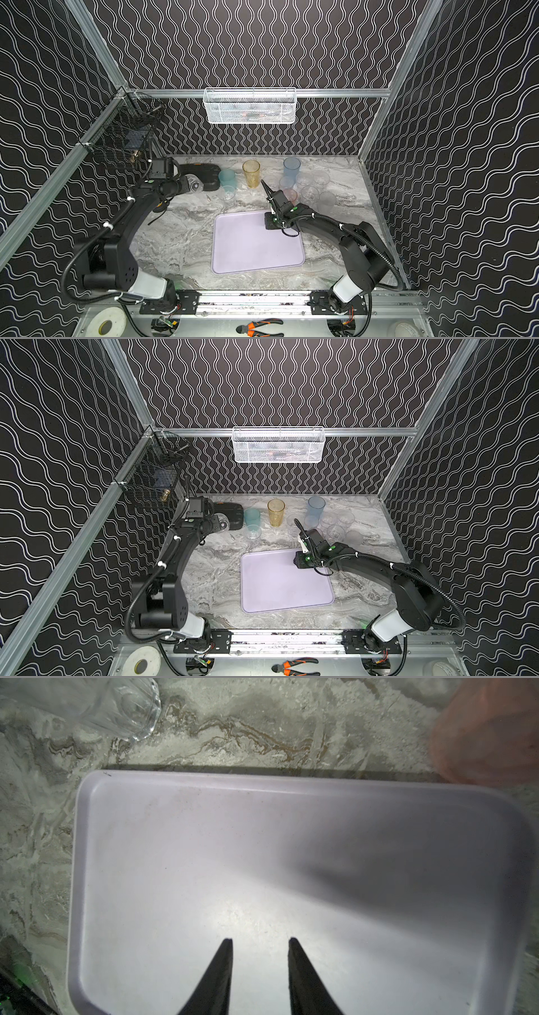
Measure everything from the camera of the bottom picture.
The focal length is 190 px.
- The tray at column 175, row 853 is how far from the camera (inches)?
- 7.3 in.
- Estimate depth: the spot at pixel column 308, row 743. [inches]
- 5.9 in.
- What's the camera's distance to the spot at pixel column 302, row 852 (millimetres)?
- 149 mm.
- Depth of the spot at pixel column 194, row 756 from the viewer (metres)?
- 0.182 m.
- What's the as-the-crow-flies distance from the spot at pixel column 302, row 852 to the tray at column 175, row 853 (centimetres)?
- 12.3 cm.
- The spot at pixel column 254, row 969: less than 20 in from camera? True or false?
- True.
